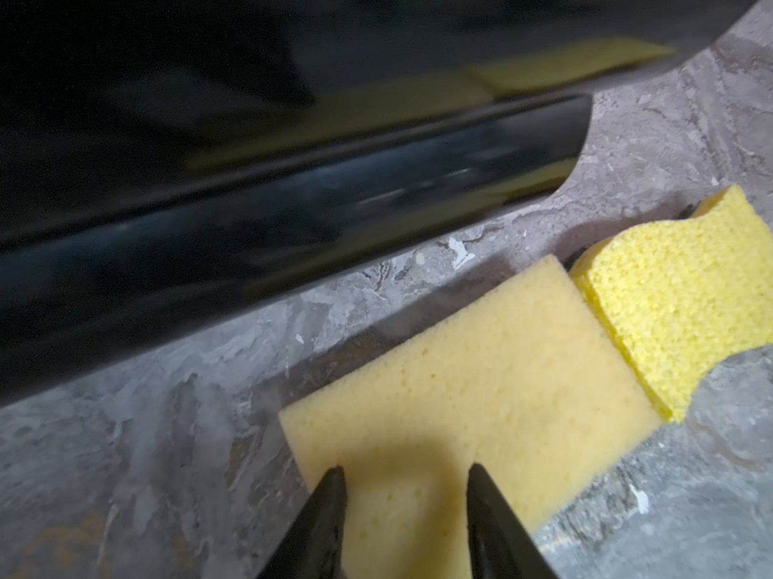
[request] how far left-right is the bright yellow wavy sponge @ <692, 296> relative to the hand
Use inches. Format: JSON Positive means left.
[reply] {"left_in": -4.8}
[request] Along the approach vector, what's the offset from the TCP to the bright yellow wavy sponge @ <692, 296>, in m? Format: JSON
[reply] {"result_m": 0.060}
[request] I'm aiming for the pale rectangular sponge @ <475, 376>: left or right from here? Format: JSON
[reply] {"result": "right"}
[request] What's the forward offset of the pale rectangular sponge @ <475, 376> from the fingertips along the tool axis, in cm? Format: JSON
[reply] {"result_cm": 2.2}
